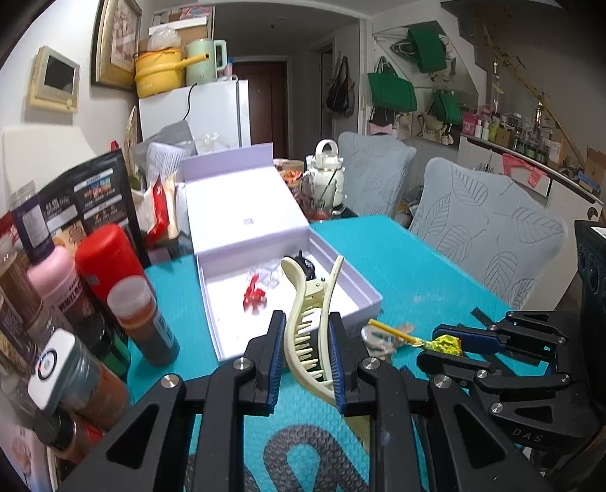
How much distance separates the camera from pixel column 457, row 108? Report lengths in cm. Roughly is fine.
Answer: 180 cm.
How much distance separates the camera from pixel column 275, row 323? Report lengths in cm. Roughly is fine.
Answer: 11 cm.
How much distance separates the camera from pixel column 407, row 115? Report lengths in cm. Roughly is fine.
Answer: 185 cm.
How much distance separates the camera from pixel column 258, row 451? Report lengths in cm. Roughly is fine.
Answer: 18 cm.
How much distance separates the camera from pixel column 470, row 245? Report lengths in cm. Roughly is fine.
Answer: 50 cm.
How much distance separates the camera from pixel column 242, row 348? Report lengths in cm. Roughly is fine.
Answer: 29 cm.
